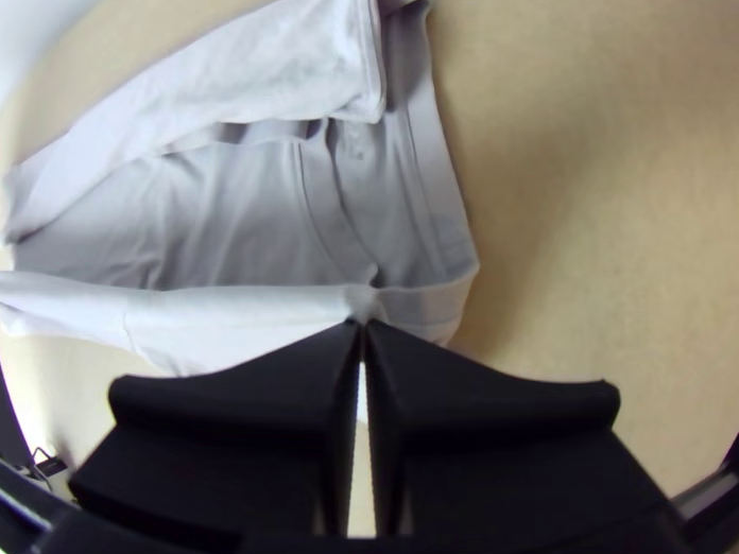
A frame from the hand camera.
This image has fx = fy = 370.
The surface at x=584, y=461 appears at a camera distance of 0.036 metres.
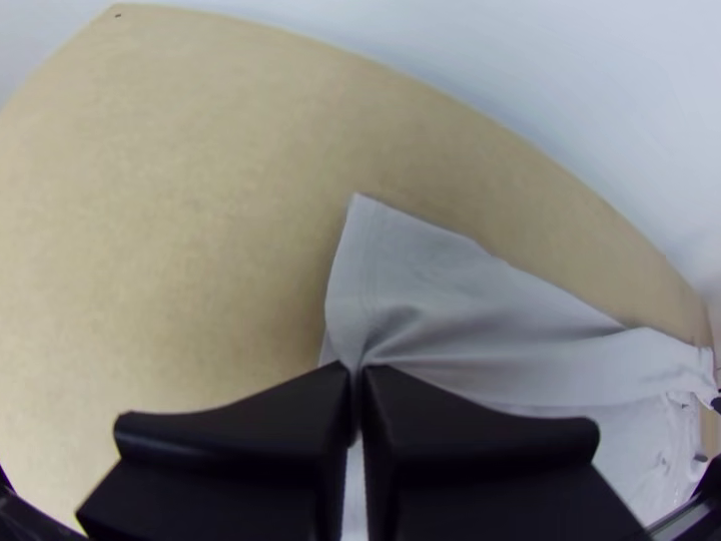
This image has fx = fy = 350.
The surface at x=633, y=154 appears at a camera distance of 0.312 metres.
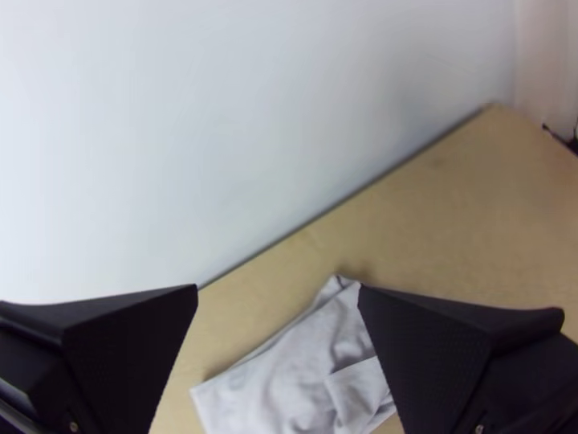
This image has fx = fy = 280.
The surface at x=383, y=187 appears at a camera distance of 0.493 metres.
